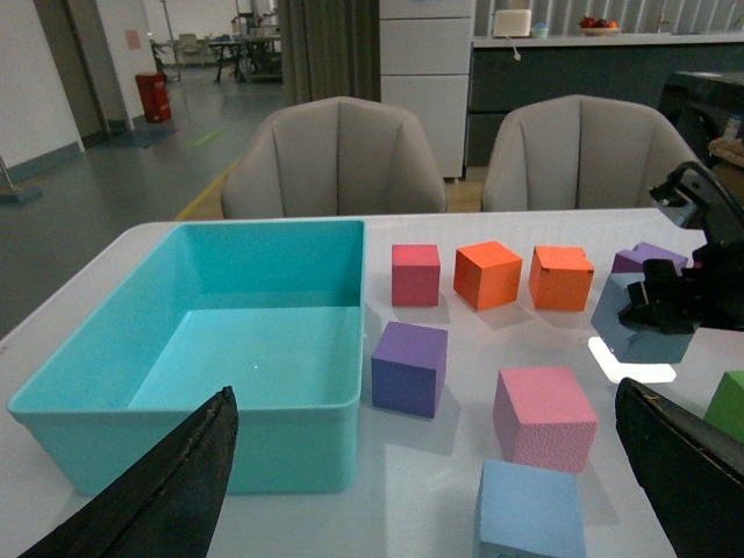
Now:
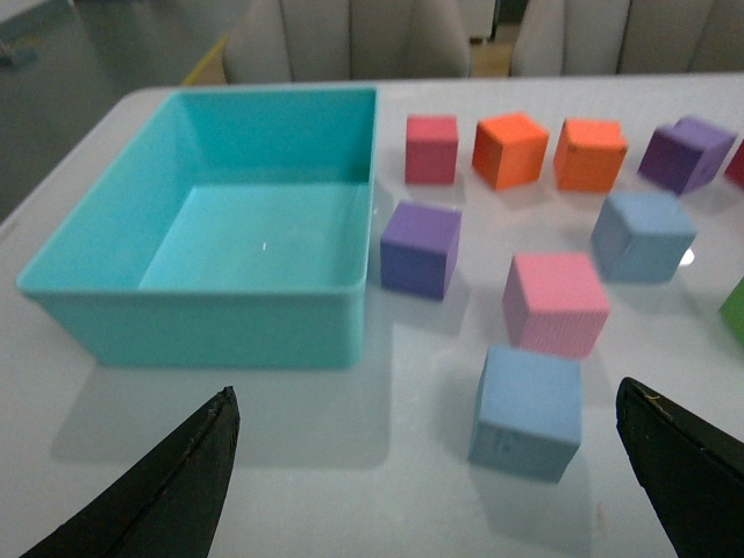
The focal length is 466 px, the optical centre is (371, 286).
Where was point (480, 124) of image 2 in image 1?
[459, 251]
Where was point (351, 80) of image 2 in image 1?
[339, 215]
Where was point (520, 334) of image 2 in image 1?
[512, 449]
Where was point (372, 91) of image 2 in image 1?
[360, 223]
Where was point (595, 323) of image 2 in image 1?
[585, 436]
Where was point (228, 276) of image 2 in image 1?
hidden
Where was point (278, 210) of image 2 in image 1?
[270, 332]
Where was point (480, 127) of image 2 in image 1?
[459, 253]
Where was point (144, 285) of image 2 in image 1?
[134, 406]
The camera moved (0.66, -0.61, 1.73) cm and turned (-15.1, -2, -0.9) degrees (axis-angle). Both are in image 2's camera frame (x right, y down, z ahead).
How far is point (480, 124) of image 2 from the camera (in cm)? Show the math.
Match in image 1: (459, 251)
Lens distortion: small
With the camera's turn undone = (459, 251) rotated by (15.1, 2, 0.9) degrees = (483, 123)
Shift in x = 483 − 480 = 3 px, too small to triangulate
Depth by eye ≈ 53.0 cm
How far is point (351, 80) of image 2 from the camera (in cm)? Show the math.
Match in image 1: (339, 215)
Lens distortion: small
With the camera's turn undone = (339, 215) rotated by (15.1, 2, 0.9) degrees = (356, 81)
Shift in x = 356 − 351 = 5 px, too small to triangulate
Depth by eye ≈ 98.9 cm
